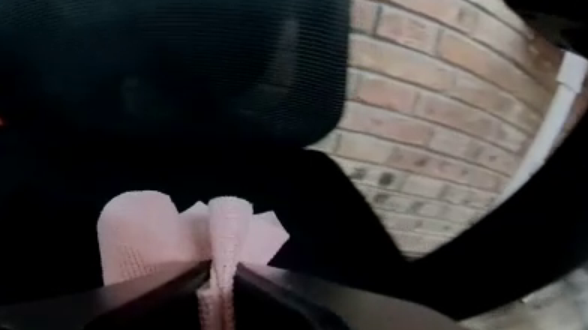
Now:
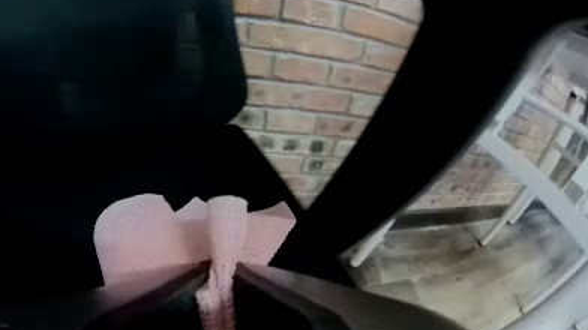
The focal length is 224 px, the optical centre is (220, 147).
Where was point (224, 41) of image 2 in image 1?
[326, 55]
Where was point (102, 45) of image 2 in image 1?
[184, 42]
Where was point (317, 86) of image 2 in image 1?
[399, 113]
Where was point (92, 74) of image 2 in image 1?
[167, 74]
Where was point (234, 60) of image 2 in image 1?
[335, 79]
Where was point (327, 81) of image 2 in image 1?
[411, 110]
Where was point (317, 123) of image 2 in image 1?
[392, 154]
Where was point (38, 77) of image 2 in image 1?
[104, 69]
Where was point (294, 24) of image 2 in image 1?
[387, 43]
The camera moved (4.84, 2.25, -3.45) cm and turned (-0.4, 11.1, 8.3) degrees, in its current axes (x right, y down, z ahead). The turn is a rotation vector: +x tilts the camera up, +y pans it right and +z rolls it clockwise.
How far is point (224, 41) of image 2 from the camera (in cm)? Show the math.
In image 1: (326, 55)
Lens distortion: too large to triangulate
Estimated depth ≈ 25.2 cm
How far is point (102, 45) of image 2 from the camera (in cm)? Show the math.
In image 1: (184, 42)
Lens distortion: too large to triangulate
Estimated depth ≈ 24.1 cm
